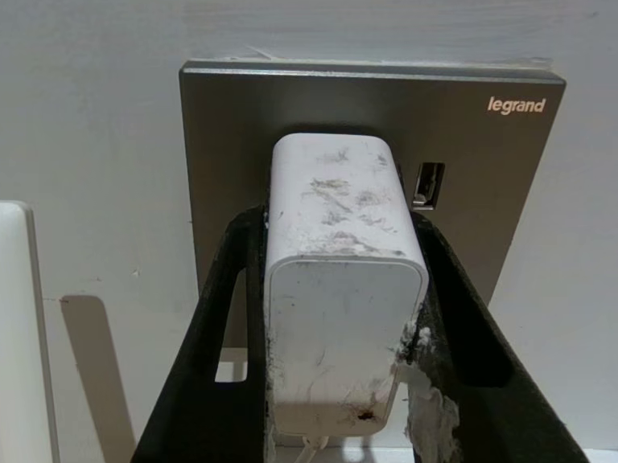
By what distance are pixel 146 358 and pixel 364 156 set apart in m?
0.107

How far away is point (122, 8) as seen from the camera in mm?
118

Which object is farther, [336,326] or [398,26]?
[398,26]

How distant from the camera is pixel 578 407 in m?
0.198

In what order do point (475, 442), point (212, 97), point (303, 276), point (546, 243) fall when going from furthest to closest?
point (546, 243) → point (212, 97) → point (303, 276) → point (475, 442)

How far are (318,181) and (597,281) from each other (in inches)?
4.24

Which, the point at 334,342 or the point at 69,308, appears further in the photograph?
the point at 69,308

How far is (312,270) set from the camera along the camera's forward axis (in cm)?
9.3

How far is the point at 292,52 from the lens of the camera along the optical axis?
12.5cm

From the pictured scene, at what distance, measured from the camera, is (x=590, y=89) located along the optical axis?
13.3 centimetres

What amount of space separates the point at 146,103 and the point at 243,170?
2.9 centimetres

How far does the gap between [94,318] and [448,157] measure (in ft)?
0.388

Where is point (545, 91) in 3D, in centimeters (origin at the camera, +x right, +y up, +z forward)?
(5.5, 3.2, 12.5)

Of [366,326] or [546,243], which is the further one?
[546,243]

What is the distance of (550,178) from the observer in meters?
0.146

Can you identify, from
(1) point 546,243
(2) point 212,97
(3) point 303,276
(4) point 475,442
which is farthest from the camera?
(1) point 546,243

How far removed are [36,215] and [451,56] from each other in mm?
118

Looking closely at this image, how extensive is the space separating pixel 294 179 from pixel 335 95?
0.084 ft

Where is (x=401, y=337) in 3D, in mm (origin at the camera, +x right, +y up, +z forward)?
(18, -21, 103)

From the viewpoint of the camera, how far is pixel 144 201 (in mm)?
144

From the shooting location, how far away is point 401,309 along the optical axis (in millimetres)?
99

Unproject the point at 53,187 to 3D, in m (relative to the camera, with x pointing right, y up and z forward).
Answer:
(-0.070, 0.012, 0.140)

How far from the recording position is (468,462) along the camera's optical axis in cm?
7.0
